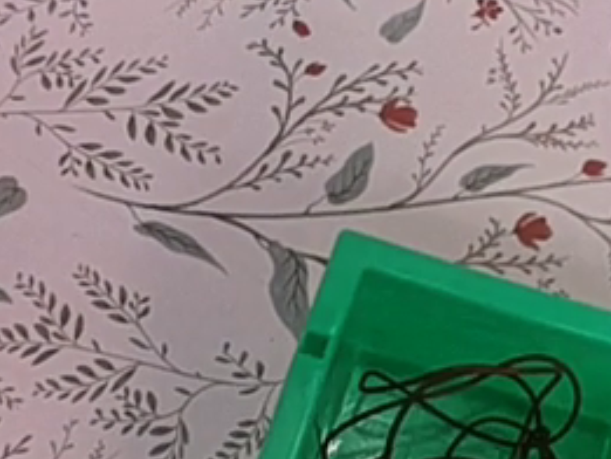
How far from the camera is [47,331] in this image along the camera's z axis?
29.8cm

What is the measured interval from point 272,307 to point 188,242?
43 mm

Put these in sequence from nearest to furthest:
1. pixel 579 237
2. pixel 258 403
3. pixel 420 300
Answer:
1. pixel 420 300
2. pixel 258 403
3. pixel 579 237

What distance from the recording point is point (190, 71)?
1.126 feet

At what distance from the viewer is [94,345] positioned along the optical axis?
0.295m

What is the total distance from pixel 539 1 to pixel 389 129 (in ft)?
0.341

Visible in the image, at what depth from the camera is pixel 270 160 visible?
1.063 ft

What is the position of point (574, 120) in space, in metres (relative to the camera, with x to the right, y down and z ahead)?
(0.116, -0.047, 0.328)

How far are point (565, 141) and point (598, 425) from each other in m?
0.127

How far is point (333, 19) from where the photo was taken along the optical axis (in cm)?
35.3

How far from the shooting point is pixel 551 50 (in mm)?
344

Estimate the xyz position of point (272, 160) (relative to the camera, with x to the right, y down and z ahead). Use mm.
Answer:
(-13, -28, 324)

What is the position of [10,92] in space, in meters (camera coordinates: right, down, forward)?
(-0.135, -0.059, 0.342)

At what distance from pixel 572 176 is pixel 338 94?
0.105 meters

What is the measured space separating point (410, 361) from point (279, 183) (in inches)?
3.93

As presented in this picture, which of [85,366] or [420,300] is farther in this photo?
[85,366]

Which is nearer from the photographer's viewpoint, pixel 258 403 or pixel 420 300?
pixel 420 300

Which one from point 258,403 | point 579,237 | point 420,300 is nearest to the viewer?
point 420,300

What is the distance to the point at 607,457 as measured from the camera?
0.837ft

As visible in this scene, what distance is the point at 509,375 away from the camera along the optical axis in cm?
23.1

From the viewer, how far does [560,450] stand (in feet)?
0.855
